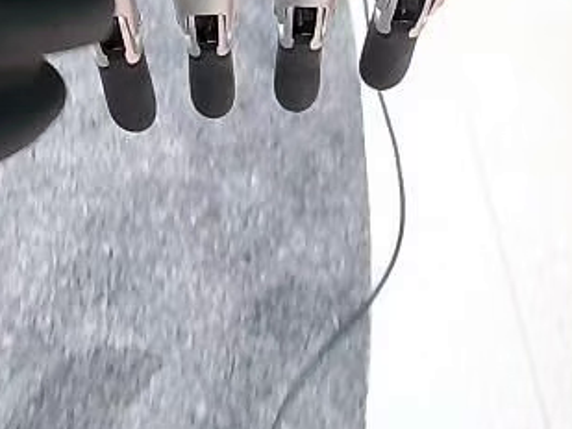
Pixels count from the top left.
<question>i need the depth for the spot at pixel (509, 259)
A) 157.0 cm
B) 39.3 cm
C) 313.9 cm
D) 78.6 cm</question>
<answer>D</answer>
<question>Camera-to-spot at pixel (550, 250) range?
A) 23.2 cm
B) 53.7 cm
C) 35.3 cm
D) 81.7 cm</question>
<answer>D</answer>
<question>distance the spot at pixel (469, 182) and the spot at pixel (337, 108)
A) 6.1 cm
B) 20.9 cm
C) 11.3 cm
D) 38.6 cm</question>
<answer>B</answer>
